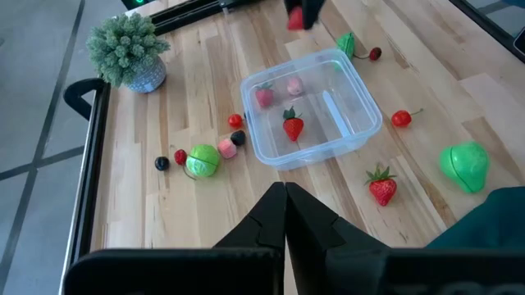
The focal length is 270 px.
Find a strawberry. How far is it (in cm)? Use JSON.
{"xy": [294, 124], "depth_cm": 41.4}
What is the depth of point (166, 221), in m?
0.404
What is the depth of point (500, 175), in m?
0.324
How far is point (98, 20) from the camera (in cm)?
289.0
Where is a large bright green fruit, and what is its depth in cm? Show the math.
Position in the image: (203, 159)
Opposite edges: (196, 174), (210, 146)
Size in the image = sqrt((210 - 196)**2 + (174 - 146)**2) = 31 px
Real size ~ 4.9 cm
Depth = focal length * real size / size in the image = 270 * 4.9 / 31 = 42.7 cm
